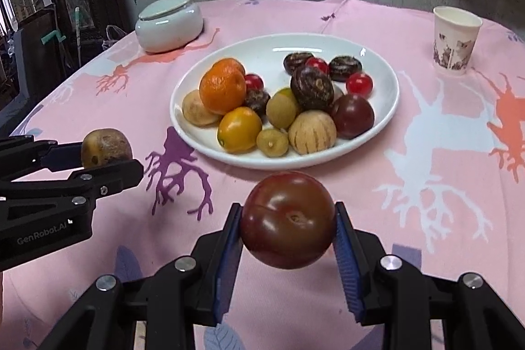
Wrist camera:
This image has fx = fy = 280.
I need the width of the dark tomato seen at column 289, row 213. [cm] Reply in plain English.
The dark tomato seen at column 289, row 213 has a width of 3.6 cm.
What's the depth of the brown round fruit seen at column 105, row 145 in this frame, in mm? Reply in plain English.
The estimated depth of the brown round fruit seen at column 105, row 145 from the camera is 151 mm.
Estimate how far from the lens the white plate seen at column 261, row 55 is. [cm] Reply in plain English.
From the lens, the white plate seen at column 261, row 55 is about 38.8 cm away.
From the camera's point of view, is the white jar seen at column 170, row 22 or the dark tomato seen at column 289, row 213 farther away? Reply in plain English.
Seen from the camera, of the dark tomato seen at column 289, row 213 and the white jar seen at column 170, row 22 the further one is the white jar.
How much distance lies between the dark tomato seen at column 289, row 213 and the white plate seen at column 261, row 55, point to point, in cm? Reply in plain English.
The straight-line distance between the dark tomato seen at column 289, row 213 and the white plate seen at column 261, row 55 is 32.7 cm.
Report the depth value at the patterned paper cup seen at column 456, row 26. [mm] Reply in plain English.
The range from the camera to the patterned paper cup seen at column 456, row 26 is 286 mm.
